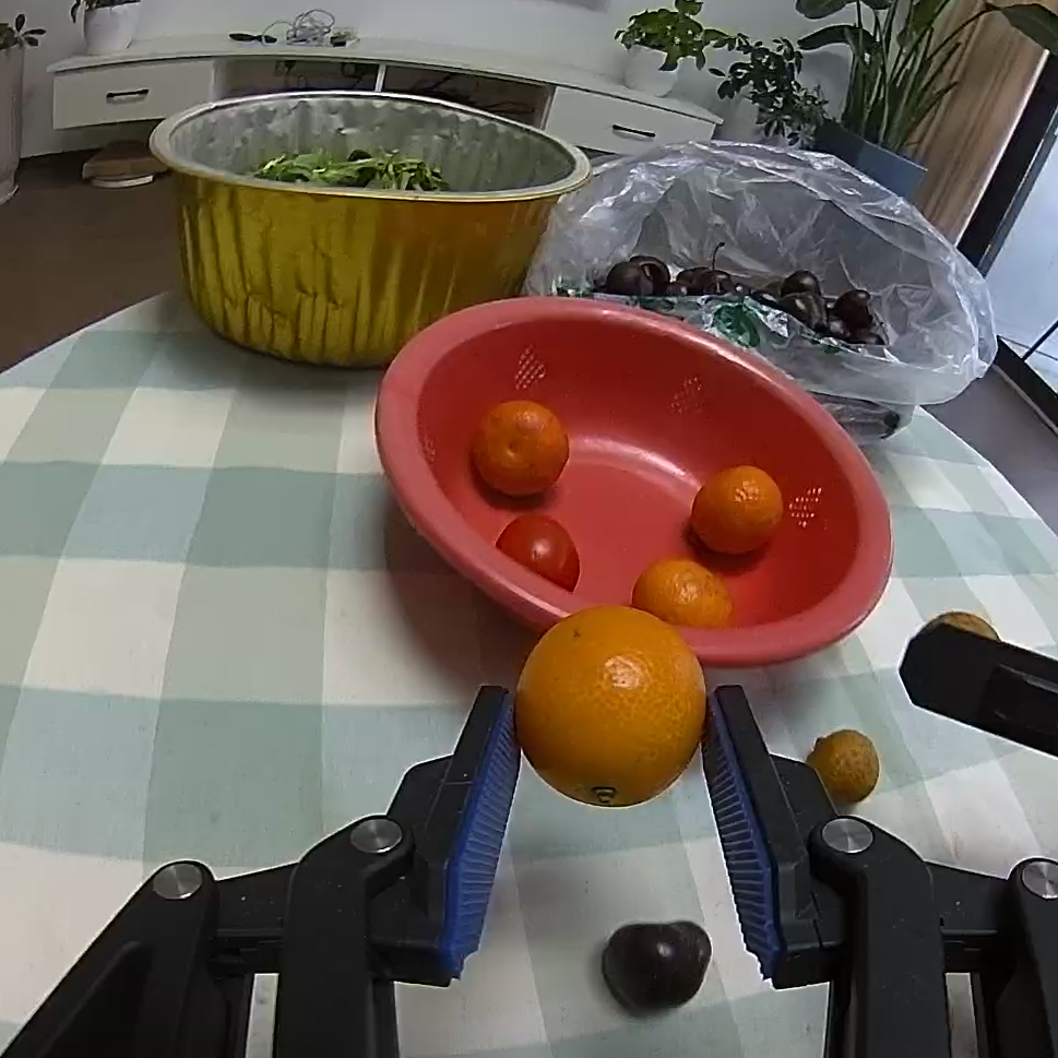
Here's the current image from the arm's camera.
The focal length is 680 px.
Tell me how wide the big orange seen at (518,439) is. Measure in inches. 1.5 inches.
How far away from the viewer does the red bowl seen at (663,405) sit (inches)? 12.6 inches.
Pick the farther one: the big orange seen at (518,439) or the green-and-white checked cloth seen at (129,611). The big orange.
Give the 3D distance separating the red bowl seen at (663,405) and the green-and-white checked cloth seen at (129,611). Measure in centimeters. 24.9 centimeters.
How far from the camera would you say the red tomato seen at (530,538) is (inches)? 8.9 inches.
